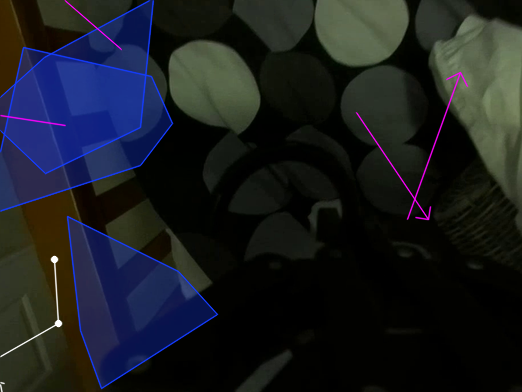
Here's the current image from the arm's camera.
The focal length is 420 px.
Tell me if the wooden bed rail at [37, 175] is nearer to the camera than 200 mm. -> No.
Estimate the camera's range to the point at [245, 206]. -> 480 mm.
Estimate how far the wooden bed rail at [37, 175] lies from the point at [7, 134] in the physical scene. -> 47 mm.
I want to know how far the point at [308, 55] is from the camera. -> 469 mm.
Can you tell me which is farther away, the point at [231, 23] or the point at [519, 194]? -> The point at [231, 23].
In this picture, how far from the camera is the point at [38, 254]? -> 451 mm.
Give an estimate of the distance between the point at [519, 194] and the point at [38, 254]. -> 458 mm.
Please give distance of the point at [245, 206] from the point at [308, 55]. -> 185 mm.
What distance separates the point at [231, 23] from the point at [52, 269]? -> 335 mm.
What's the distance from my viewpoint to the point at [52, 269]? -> 455 mm.
